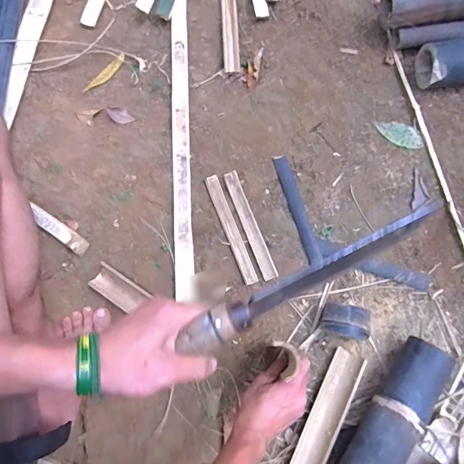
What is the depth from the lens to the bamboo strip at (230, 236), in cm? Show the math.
Edges: (209, 176), (252, 284)
Actual size across the line of sight ≈ 22.3 cm
Apparent size = √((252 - 209)² + (284 - 176)²) = 116 px
Focal length ≈ 400 px
Depth = focal length · actual size / apparent size = 400 · 22.3 / 116 = 76.9 cm
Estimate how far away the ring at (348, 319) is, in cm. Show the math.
Edges: (319, 319), (370, 328)
Actual size across the line of sight ≈ 8.7 cm
Apparent size = √((370 - 319)² + (328 - 319)²) = 52 px
Depth = focal length · actual size / apparent size = 400 · 8.7 / 52 = 66.9 cm
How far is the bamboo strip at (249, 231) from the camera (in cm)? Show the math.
Edges: (228, 172), (272, 279)
Actual size across the line of sight ≈ 22.2 cm
Apparent size = √((272 - 228)² + (279 - 172)²) = 116 px
Depth = focal length · actual size / apparent size = 400 · 22.2 / 116 = 76.6 cm
